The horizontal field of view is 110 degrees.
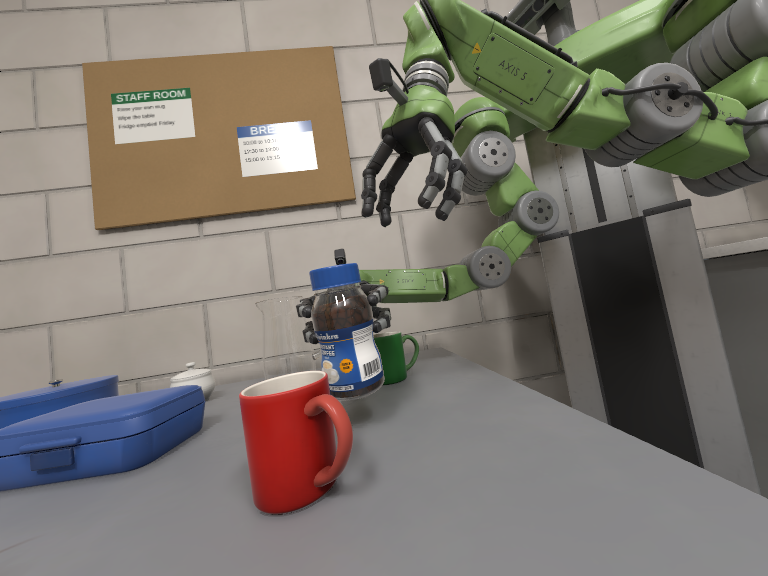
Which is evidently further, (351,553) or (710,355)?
(710,355)

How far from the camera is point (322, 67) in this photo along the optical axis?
918mm

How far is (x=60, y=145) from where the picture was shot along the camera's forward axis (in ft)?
2.782

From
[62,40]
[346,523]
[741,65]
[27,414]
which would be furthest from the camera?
[62,40]

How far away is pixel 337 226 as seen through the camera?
35.11 inches

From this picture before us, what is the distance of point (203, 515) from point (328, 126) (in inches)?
39.19

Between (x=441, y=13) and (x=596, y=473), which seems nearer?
(x=596, y=473)

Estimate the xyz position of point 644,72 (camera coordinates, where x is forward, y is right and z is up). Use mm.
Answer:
(338, 327, 270)

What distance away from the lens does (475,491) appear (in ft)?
0.688

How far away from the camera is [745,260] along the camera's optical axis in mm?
743

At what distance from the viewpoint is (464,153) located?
0.638 meters

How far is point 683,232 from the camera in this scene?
551 mm

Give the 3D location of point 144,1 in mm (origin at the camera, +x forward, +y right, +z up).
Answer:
(908, -807, 965)

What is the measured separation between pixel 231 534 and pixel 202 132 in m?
1.064

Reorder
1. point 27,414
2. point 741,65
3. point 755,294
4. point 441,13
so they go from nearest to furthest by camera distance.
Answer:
point 441,13 → point 741,65 → point 27,414 → point 755,294

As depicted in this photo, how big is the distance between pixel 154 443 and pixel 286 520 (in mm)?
263

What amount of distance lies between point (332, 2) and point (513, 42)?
1006 mm

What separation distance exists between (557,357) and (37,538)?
44.09 inches

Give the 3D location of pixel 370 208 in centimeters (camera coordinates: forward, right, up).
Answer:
(36.0, -1.8, 10.6)

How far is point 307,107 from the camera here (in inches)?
35.50

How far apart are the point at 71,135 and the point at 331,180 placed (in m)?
0.827

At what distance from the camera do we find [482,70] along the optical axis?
1.166 feet
